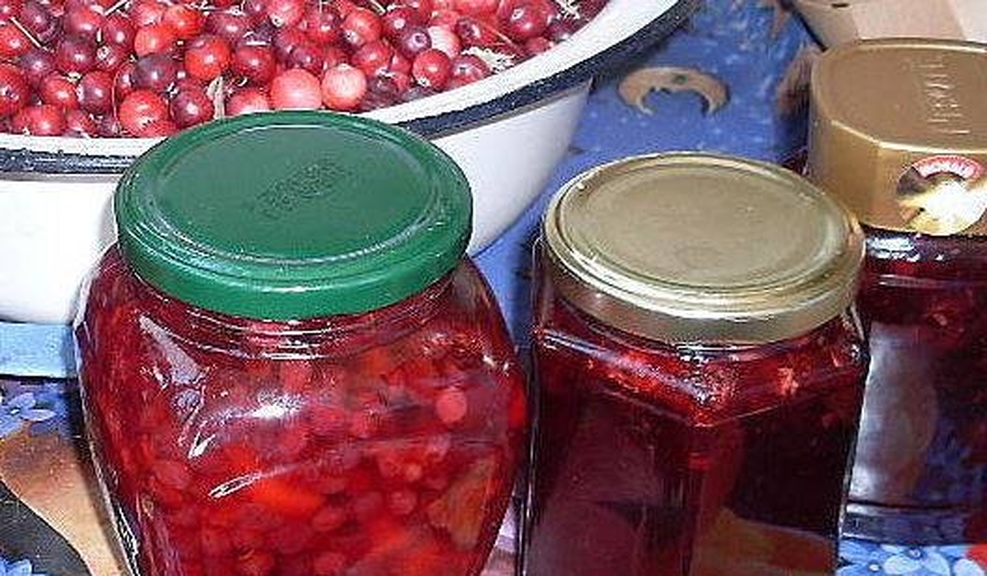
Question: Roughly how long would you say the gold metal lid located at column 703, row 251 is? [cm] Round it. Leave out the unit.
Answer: 7

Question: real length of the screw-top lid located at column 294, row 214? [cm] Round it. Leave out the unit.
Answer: 8

